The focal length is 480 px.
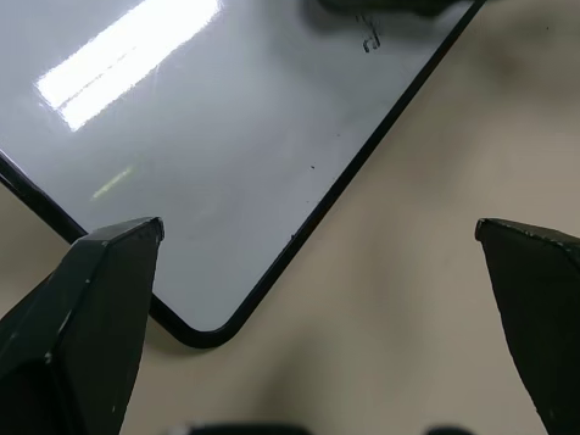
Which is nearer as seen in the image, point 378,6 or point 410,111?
point 378,6

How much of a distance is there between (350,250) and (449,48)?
0.095 metres

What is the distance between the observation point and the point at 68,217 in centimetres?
11.0

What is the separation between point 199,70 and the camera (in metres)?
0.129

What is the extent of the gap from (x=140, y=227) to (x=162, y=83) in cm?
4.7

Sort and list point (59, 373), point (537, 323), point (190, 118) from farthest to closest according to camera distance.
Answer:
point (190, 118), point (537, 323), point (59, 373)

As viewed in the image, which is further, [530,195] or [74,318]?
[530,195]

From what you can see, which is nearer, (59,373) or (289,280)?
(59,373)

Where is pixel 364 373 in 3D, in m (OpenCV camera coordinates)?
(0.022, 0.045, 0.141)

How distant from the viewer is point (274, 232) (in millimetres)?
140

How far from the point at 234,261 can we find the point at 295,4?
3.24 inches

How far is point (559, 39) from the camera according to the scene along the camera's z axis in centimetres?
20.5

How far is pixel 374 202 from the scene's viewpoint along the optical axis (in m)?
0.166

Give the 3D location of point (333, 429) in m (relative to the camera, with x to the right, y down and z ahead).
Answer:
(0.012, 0.058, 0.133)

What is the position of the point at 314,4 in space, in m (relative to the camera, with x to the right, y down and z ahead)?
(0.008, -0.069, 0.151)

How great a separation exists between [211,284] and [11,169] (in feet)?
0.181

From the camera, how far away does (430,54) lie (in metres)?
0.181

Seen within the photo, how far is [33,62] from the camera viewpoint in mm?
107

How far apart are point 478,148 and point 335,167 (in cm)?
6.4

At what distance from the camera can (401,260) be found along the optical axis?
0.158m

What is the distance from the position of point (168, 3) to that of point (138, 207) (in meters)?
0.056

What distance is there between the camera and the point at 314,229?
14.8cm

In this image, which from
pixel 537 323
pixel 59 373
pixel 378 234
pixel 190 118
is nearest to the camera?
pixel 59 373
